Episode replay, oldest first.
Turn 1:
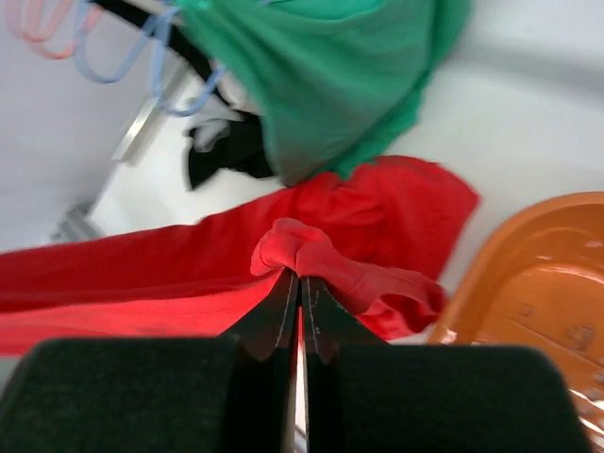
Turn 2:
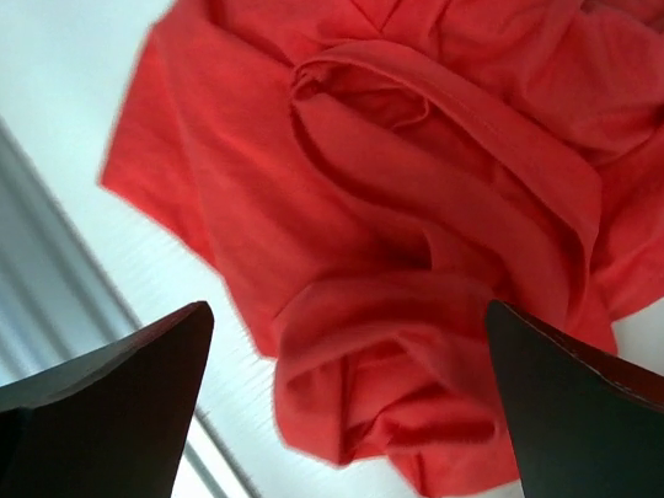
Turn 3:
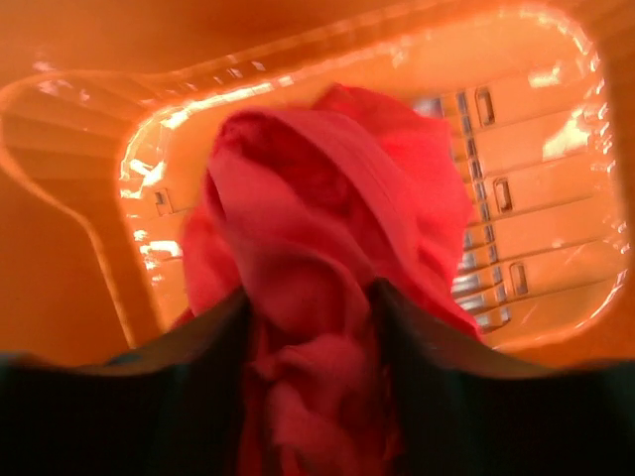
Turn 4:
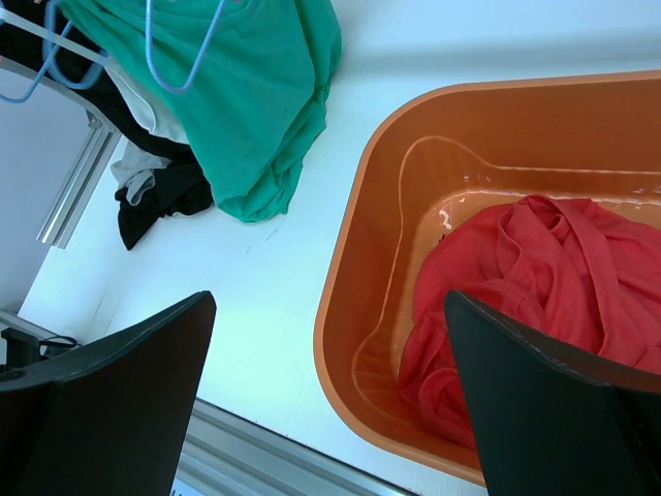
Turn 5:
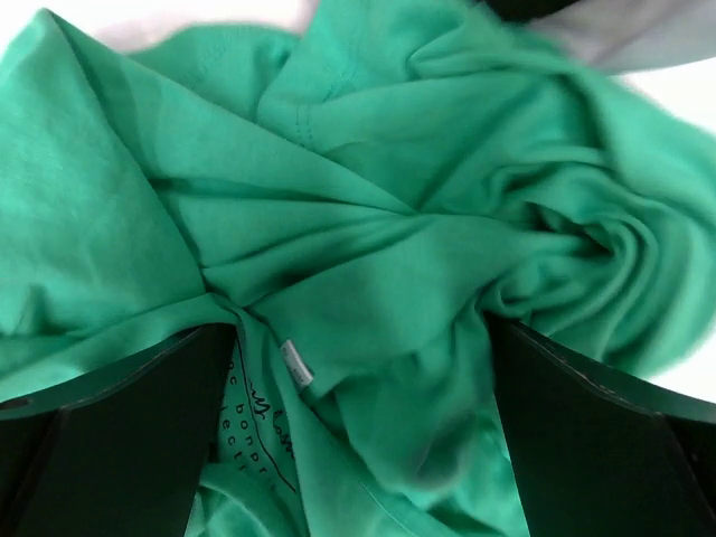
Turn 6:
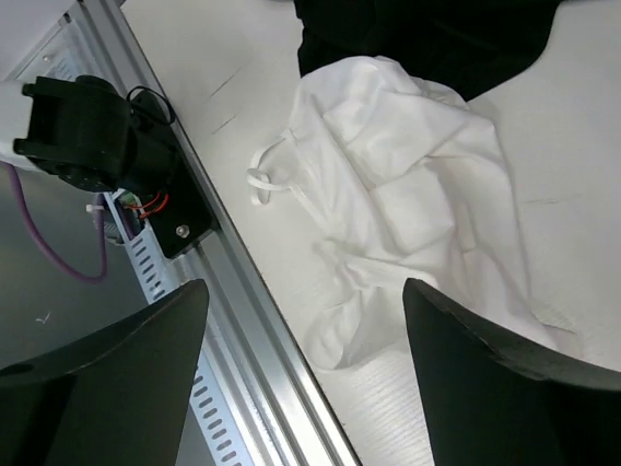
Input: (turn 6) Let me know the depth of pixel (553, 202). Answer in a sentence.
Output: Judging by eye, pixel (553, 202) is 0.320 m from the camera.
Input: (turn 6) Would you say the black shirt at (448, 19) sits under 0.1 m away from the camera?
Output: no
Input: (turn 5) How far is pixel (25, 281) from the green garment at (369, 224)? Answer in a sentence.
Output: Taking depth into account, pixel (25, 281) and the green garment at (369, 224) are 0.091 m apart.
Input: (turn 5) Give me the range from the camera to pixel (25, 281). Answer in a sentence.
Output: The estimated depth of pixel (25, 281) from the camera is 0.110 m.
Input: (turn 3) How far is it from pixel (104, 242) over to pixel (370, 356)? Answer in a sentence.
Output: The real-world distance between pixel (104, 242) and pixel (370, 356) is approximately 0.204 m.
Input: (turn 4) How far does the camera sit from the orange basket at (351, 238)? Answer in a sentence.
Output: The z-distance from the camera to the orange basket at (351, 238) is 0.314 m.
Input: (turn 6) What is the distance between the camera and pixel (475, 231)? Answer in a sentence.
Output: The distance from the camera to pixel (475, 231) is 0.338 m.
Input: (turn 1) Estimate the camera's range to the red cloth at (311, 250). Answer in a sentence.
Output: The camera sees the red cloth at (311, 250) at a depth of 0.132 m.
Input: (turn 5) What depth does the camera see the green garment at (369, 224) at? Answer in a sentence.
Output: Along the camera's viewing axis, the green garment at (369, 224) is 0.126 m out.
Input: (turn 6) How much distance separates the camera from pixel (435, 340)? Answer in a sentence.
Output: Relative to the camera, pixel (435, 340) sits at a depth of 0.115 m.
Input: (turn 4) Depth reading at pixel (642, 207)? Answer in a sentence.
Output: Pixel (642, 207) has a depth from the camera of 0.370 m.
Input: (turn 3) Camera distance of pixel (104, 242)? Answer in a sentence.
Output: The photo places pixel (104, 242) at a depth of 0.255 m.
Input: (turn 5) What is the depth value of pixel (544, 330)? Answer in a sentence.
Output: In camera coordinates, pixel (544, 330) has a depth of 0.126 m.
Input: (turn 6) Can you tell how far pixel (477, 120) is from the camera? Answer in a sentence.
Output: The distance between the lens and pixel (477, 120) is 0.343 m.
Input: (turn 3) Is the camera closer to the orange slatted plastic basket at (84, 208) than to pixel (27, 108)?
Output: no
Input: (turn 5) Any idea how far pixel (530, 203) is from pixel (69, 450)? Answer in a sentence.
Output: In the real scene, pixel (530, 203) and pixel (69, 450) are separated by 0.119 m, point to point.
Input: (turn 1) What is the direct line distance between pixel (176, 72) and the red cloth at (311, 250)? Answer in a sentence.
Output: The 3D distance between pixel (176, 72) and the red cloth at (311, 250) comes to 0.692 m.
